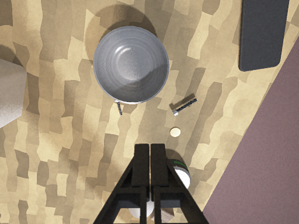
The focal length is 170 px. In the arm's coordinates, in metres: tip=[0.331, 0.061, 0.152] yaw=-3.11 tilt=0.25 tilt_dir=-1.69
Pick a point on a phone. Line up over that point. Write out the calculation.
Phone: at (261, 33)
Going straight down, the gripper lands at: (144, 84)
Offset right in the picture ≈ 0.203 m
Offset up in the picture ≈ 0.086 m
Picture right, in the arm's axes = (cos(yaw), sin(yaw)) = (cos(-3.11), sin(-3.11)) = (-1.000, -0.032)
Picture up, in the arm's axes = (-sin(yaw), cos(yaw)) = (0.032, -1.000)
Move = offset right * picture right + offset up * picture up = 0.203 * (-1.000, -0.032) + 0.086 * (0.032, -1.000) = (-0.200, -0.092) m
Target = tip + move = (0.331, 0.061) + (-0.200, -0.092) = (0.131, -0.031) m
Length of the move = sqrt((-0.200)^2 + (-0.092)^2) = 0.220 m
Already lined up (within 0.02 m)? 0.220 >= 0.02, so no
